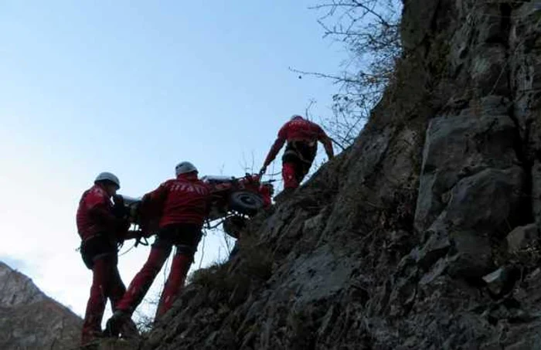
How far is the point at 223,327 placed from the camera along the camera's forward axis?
6797 millimetres

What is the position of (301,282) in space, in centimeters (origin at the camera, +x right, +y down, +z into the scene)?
(23, 79, 602)

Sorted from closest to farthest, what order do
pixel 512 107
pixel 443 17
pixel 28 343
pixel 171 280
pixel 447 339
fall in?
pixel 447 339 < pixel 512 107 < pixel 443 17 < pixel 171 280 < pixel 28 343

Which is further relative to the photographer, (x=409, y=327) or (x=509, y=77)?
(x=509, y=77)

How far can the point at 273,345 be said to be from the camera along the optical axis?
18.5 ft

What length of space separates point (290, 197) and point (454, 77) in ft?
9.64

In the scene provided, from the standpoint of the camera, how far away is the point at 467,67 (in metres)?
5.88

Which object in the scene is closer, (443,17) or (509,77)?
(509,77)

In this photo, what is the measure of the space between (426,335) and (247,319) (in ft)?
8.16

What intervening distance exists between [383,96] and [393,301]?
319 centimetres

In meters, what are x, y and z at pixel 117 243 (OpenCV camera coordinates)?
(-1.86, 0.83, 9.98)

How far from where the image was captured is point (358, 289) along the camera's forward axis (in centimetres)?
521

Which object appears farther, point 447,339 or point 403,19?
point 403,19

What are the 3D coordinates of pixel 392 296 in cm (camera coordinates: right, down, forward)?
(69, 69, 470)

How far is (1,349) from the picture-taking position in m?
13.4

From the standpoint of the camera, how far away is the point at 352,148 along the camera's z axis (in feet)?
25.2

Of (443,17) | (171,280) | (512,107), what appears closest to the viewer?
(512,107)

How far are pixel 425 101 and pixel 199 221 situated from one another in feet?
12.8

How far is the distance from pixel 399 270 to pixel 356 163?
218 centimetres

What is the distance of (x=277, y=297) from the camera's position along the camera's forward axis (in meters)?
6.16

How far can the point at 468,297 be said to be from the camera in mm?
4211

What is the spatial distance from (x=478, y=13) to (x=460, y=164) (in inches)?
60.6

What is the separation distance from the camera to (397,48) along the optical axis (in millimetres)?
7996
